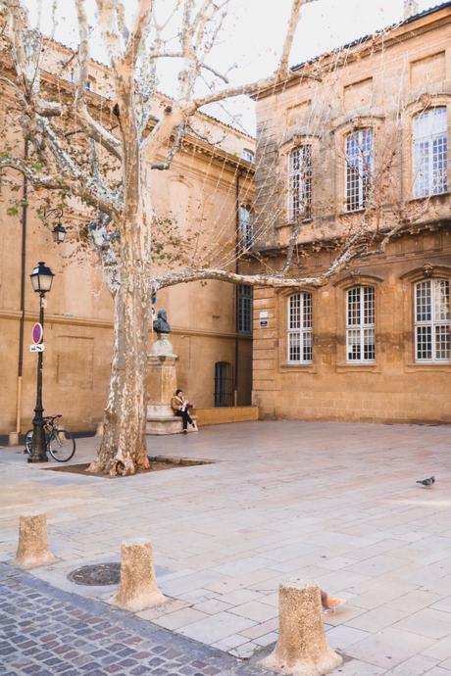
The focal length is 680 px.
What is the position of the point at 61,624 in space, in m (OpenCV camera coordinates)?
(-1.14, 2.00, 4.71)

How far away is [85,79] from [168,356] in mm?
10342

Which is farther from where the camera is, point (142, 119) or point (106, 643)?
point (142, 119)

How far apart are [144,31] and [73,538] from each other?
8605mm

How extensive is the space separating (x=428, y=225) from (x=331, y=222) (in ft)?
13.2

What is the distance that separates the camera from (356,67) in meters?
23.9

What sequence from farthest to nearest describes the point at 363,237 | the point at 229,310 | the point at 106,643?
the point at 229,310 → the point at 363,237 → the point at 106,643

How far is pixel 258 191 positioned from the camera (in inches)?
1058

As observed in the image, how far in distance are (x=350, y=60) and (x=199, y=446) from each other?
1511cm

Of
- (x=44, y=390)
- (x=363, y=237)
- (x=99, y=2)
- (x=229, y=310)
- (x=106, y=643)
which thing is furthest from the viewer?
(x=229, y=310)

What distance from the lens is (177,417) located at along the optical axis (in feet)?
66.2

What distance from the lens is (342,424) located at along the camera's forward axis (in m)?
22.8

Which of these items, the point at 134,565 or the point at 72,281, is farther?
the point at 72,281

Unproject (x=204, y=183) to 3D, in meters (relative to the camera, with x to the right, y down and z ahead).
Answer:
(-0.89, -6.51, 28.47)

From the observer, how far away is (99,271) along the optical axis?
23.5 meters

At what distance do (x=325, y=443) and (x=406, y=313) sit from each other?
24.1 feet

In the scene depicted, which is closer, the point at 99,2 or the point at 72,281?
the point at 99,2

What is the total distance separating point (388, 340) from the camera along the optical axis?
2256 cm

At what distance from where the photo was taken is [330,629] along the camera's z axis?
4.45 meters

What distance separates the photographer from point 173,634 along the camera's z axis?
4.47 m

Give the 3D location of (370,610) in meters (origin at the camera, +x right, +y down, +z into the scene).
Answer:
(1.02, 1.93, 4.77)

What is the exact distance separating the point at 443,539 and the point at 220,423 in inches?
686

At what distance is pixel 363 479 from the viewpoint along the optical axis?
10.9 meters
